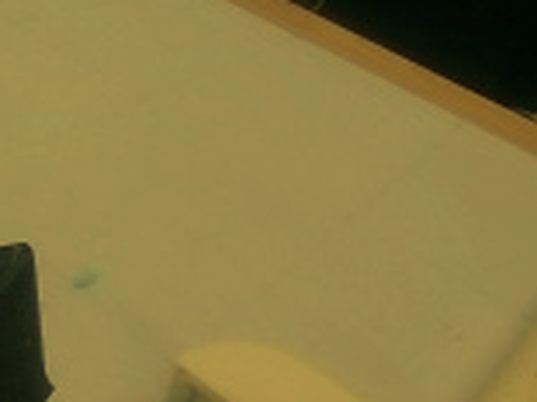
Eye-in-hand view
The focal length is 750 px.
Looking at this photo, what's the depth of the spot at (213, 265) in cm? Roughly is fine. 28
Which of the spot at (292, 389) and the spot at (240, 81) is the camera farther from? spot at (240, 81)
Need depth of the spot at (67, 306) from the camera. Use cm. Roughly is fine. 24
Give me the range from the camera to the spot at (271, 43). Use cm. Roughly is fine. 47
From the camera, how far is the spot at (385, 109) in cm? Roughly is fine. 43
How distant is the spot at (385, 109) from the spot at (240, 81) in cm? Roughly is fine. 8
